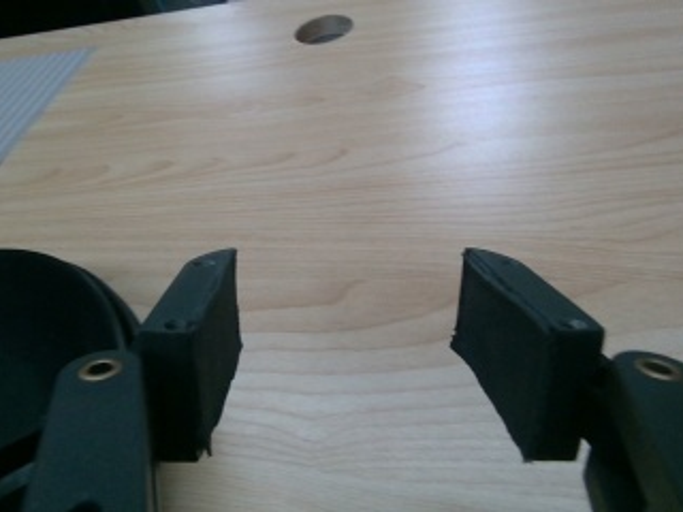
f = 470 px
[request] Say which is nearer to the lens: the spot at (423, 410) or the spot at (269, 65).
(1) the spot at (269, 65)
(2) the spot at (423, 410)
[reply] 2
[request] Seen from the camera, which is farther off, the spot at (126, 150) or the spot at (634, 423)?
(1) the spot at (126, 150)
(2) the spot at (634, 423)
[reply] 1
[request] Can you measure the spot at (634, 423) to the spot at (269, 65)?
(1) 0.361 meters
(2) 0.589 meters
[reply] 1
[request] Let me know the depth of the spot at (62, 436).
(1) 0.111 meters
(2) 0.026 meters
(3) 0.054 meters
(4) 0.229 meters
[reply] 3
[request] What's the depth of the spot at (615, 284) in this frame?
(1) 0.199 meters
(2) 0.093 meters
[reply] 1
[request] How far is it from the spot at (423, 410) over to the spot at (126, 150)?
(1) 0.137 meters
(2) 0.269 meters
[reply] 2
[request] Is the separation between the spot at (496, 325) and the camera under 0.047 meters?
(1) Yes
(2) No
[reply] 2
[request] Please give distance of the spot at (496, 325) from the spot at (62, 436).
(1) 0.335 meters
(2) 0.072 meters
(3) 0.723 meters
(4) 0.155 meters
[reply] 2
